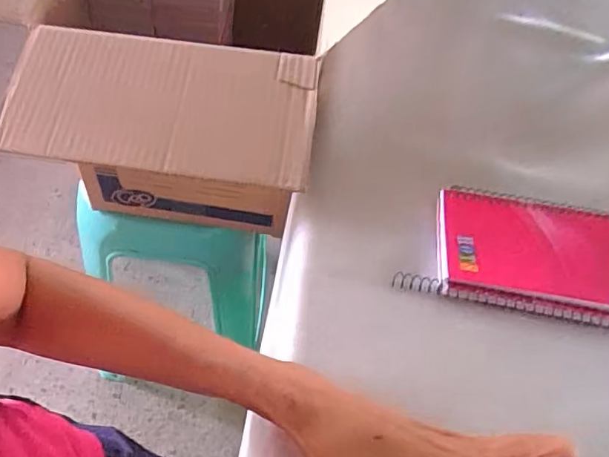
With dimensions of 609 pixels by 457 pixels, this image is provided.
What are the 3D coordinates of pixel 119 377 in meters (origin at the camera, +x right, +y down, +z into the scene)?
(-0.422, 0.339, 1.057)

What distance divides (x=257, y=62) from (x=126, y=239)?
363mm

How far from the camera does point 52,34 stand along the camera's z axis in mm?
435

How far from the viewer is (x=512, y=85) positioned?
0.519 m

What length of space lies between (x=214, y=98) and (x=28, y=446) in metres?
0.339

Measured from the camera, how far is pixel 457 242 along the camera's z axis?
395 mm

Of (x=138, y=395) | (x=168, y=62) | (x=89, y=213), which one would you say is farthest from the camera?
(x=138, y=395)

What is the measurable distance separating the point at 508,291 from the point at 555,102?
0.226 m

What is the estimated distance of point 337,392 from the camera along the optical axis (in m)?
0.283

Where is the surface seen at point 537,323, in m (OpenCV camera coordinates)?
(0.157, 0.068, 0.387)

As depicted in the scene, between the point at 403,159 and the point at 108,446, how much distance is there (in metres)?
0.378

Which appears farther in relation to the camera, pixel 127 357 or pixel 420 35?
pixel 420 35

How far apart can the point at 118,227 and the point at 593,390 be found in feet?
1.823

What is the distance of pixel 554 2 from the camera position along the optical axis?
24.66 inches

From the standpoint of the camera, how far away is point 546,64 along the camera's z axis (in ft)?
1.794

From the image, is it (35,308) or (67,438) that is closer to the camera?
(35,308)

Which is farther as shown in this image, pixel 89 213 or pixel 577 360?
pixel 89 213

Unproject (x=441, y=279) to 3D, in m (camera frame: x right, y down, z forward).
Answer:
(0.093, 0.038, 0.383)

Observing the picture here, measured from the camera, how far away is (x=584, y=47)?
560 millimetres

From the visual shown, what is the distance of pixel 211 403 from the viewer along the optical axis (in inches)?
41.81

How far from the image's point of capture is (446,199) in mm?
411

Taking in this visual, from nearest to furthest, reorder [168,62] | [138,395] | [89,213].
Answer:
[168,62] < [89,213] < [138,395]

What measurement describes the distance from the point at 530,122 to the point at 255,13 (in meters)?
0.470
